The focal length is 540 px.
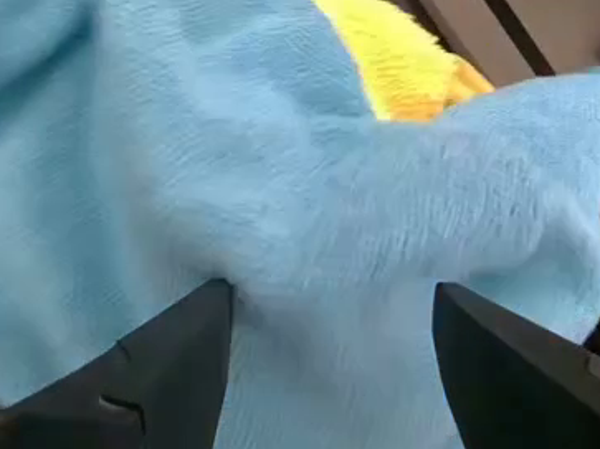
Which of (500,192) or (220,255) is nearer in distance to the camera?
(220,255)

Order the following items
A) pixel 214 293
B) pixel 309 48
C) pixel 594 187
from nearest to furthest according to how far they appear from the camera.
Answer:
pixel 214 293
pixel 309 48
pixel 594 187

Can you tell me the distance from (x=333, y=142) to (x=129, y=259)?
5.9cm

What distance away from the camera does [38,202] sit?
140 mm

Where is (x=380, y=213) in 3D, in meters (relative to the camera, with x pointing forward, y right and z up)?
(0.126, 0.019, 0.003)

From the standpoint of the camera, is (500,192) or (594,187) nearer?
(500,192)

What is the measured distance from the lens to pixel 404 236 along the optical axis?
126 mm

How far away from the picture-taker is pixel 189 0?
140 millimetres

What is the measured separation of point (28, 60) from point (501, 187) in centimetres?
13.0

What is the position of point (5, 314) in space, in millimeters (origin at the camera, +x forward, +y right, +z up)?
(136, -76, -23)

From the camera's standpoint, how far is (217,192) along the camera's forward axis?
0.121m

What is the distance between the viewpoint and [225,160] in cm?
12.5

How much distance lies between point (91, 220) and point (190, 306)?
0.206 feet

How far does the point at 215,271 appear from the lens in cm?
11.6

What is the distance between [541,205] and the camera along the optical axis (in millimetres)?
145

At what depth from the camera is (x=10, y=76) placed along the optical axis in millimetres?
140

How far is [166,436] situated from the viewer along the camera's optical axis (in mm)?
65

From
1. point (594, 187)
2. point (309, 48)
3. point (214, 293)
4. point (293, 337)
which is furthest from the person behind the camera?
point (594, 187)

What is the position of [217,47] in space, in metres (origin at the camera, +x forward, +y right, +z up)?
(0.140, -0.022, 0.047)

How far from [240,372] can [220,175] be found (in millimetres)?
45

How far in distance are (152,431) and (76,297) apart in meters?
0.086

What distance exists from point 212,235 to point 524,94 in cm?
12.0

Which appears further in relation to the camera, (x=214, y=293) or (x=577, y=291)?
(x=577, y=291)
